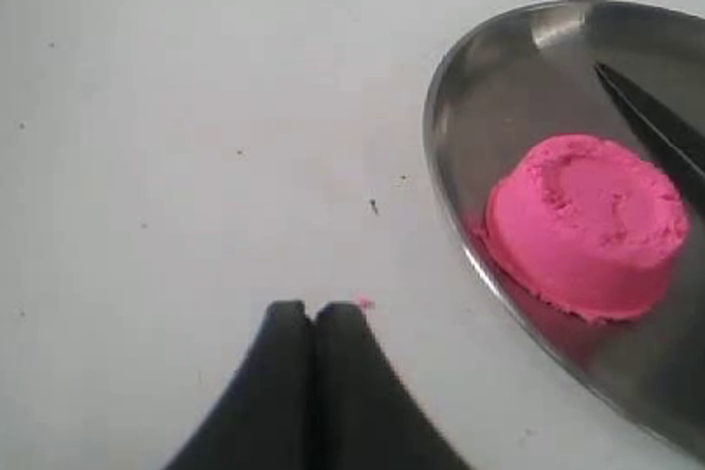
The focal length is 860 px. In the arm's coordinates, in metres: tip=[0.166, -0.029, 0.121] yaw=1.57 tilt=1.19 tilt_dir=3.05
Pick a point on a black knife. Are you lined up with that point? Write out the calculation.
Black knife: at (698, 149)
Going straight down, the gripper lands: below the picture
Offset right in the picture ≈ 0.211 m
Offset up in the picture ≈ 0.219 m
Picture right, in the arm's axes = (cos(yaw), sin(yaw)) = (cos(1.57), sin(1.57)) = (0.001, 1.000)
Picture up, in the arm's axes = (-sin(yaw), cos(yaw)) = (-1.000, 0.001)
Move = offset right × picture right + offset up × picture up = 0.211 × (0.001, 1.000) + 0.219 × (-1.000, 0.001) = (-0.219, 0.211) m
Target = tip + move = (0.166, -0.029) + (-0.219, 0.211) = (-0.053, 0.182) m
Distance to move = √((-0.219)² + 0.211²) = 0.304 m
Lined up (within 0.02 m)? 0.304 ≥ 0.02, so no
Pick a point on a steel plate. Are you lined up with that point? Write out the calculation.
Steel plate: at (480, 70)
Going straight down, the gripper lands: below the picture
Offset right in the picture ≈ 0.110 m
Offset up in the picture ≈ 0.246 m
Picture right, in the arm's axes = (cos(yaw), sin(yaw)) = (cos(1.57), sin(1.57)) = (0.001, 1.000)
Picture up, in the arm's axes = (-sin(yaw), cos(yaw)) = (-1.000, 0.001)
Move = offset right × picture right + offset up × picture up = 0.110 × (0.001, 1.000) + 0.246 × (-1.000, 0.001) = (-0.246, 0.110) m
Target = tip + move = (0.166, -0.029) + (-0.246, 0.110) = (-0.080, 0.081) m
Distance to move = √((-0.246)² + 0.110²) = 0.269 m
Lined up (within 0.02 m)? 0.269 ≥ 0.02, so no
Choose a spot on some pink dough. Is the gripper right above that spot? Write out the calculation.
Pink dough: at (585, 224)
Going straight down, the gripper lands: below the picture
Offset right in the picture ≈ 0.123 m
Offset up in the picture ≈ 0.135 m
Picture right, in the arm's axes = (cos(yaw), sin(yaw)) = (cos(1.57), sin(1.57)) = (0.001, 1.000)
Picture up, in the arm's axes = (-sin(yaw), cos(yaw)) = (-1.000, 0.001)
Move = offset right × picture right + offset up × picture up = 0.123 × (0.001, 1.000) + 0.135 × (-1.000, 0.001) = (-0.135, 0.123) m
Target = tip + move = (0.166, -0.029) + (-0.135, 0.123) = (0.031, 0.094) m
Distance to move = √((-0.135)² + 0.123²) = 0.183 m
Lined up (within 0.02 m)? 0.183 ≥ 0.02, so no
